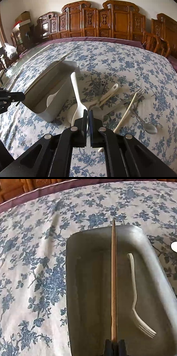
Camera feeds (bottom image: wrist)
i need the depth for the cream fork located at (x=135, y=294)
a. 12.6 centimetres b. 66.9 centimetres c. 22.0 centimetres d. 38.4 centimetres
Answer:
c. 22.0 centimetres
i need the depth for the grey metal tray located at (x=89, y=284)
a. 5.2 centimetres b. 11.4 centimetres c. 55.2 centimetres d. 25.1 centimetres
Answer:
d. 25.1 centimetres
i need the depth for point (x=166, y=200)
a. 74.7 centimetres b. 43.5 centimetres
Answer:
b. 43.5 centimetres
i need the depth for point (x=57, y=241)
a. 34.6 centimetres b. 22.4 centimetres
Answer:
a. 34.6 centimetres
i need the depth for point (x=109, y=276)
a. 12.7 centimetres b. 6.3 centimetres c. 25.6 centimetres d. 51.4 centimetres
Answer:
c. 25.6 centimetres
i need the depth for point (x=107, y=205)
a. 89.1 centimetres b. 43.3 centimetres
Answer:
b. 43.3 centimetres
